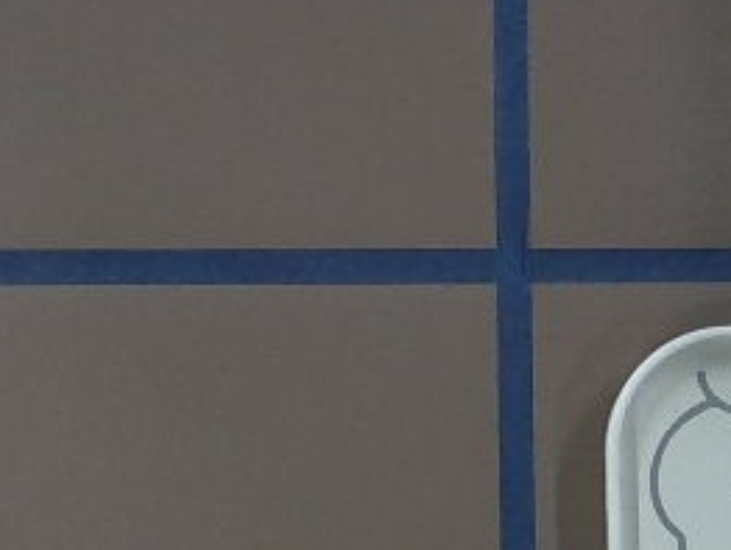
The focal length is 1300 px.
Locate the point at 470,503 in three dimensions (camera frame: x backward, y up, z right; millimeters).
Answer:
(-358, -64, 29)

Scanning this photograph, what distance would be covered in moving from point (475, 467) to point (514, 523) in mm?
19

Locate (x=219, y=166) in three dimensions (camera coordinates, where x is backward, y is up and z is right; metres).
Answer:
(-0.368, 0.030, -0.041)

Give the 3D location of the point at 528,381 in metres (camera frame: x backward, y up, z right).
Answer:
(-0.364, -0.030, 0.046)

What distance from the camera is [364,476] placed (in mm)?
358

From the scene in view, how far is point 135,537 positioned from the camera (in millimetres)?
352

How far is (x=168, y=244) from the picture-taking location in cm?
36.4

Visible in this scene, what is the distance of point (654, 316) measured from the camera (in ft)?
1.209

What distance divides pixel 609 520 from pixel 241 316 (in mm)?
116

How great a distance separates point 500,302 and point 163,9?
0.411 feet

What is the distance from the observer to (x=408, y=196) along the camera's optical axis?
1.213 feet

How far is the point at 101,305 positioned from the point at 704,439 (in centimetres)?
17.2

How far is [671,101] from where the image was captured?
0.378 meters

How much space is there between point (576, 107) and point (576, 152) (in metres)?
0.013

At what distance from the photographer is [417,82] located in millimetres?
375

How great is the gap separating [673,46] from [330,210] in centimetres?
10.9

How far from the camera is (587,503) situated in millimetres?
360

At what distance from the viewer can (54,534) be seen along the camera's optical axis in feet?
1.151
